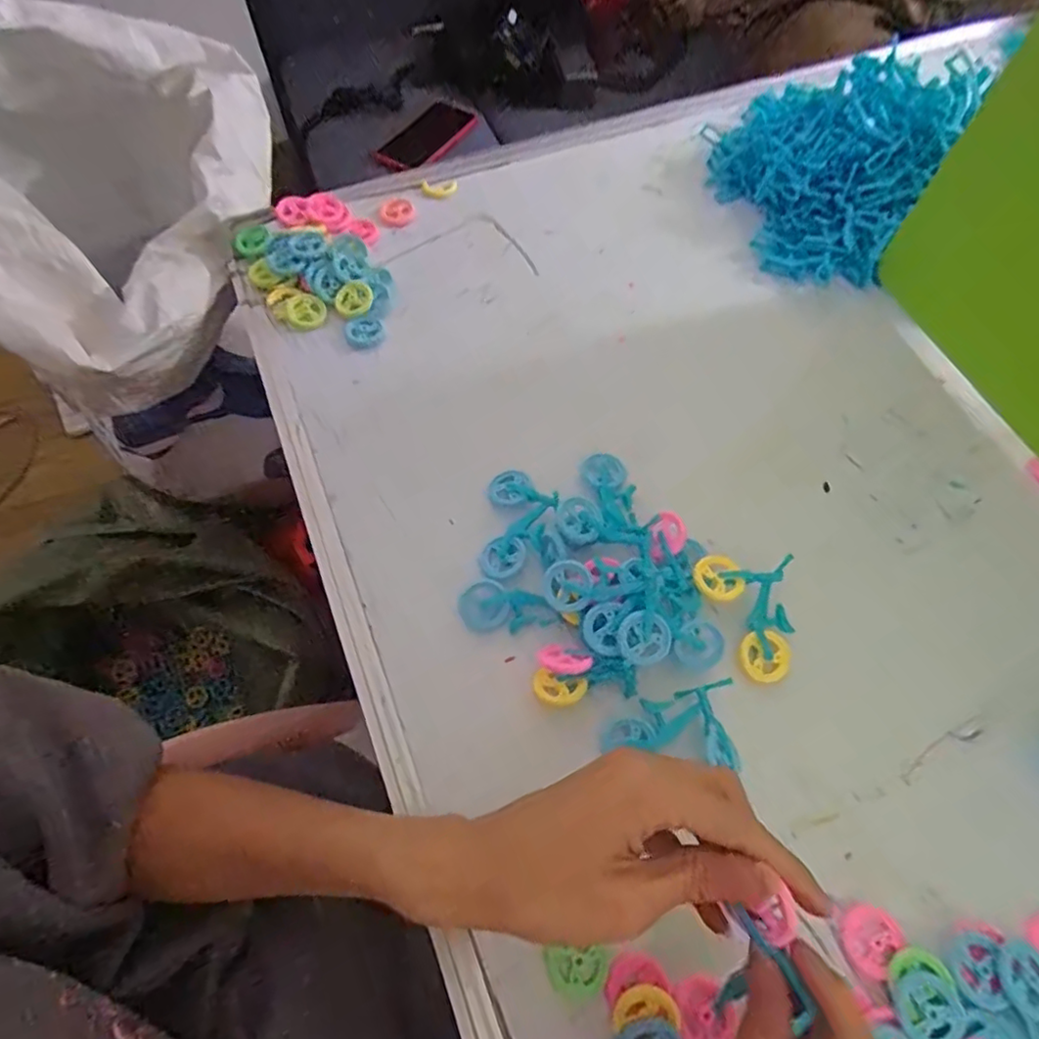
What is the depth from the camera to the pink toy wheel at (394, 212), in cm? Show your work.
Edges: (378, 212), (416, 212)
Real size across the view ≈ 3.3 cm
Size in pixels = 416 − 378 = 38 px
Focal length ≈ 600 px
Distance from the camera = focal length × real size / size in pixels = 600 × 3.3 / 38 = 52.1 cm
